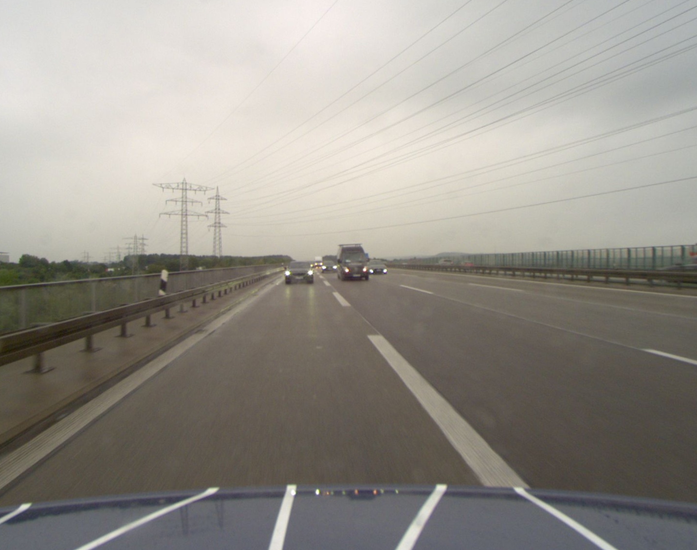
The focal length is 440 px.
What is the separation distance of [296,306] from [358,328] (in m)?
5.75

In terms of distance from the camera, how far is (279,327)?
10.8 m

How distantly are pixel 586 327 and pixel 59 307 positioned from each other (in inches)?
445

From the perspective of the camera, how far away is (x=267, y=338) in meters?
9.24

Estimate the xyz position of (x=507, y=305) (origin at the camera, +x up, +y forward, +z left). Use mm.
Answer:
(-1014, 16051, -5281)

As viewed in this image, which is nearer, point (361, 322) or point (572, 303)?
point (361, 322)

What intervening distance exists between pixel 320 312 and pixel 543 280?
19.5m

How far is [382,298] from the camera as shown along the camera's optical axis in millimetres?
19351

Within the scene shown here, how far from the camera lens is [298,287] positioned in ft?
90.1

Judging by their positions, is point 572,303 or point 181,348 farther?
point 572,303

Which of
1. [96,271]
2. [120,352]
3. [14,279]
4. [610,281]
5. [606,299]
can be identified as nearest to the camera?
[120,352]

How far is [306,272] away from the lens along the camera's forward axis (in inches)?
1202

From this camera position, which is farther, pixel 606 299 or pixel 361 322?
pixel 606 299

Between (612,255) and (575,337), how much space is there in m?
51.0

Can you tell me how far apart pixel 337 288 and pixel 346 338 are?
16.7 metres

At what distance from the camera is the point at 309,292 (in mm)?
23308

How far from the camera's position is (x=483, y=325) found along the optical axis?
1175 centimetres

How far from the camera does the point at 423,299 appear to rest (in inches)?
724

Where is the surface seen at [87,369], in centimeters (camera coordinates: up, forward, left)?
(-139, 609, 386)

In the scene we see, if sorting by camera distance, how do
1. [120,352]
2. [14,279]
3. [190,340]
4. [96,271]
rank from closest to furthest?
[120,352], [190,340], [14,279], [96,271]

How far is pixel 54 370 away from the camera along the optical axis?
583cm

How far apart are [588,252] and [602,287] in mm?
39125

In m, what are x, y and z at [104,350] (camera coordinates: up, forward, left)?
(-1.32, 7.24, 4.28)
